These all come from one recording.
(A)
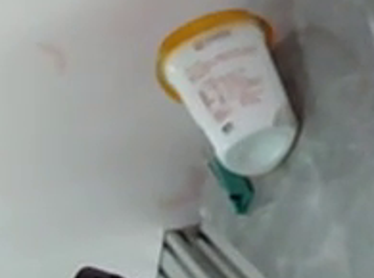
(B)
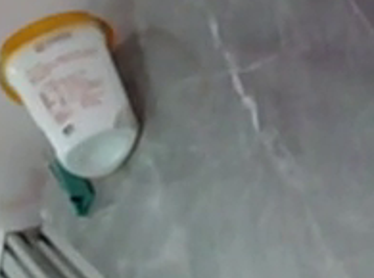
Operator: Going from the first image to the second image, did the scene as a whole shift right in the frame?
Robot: No
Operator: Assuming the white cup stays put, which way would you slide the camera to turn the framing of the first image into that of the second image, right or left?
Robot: Right
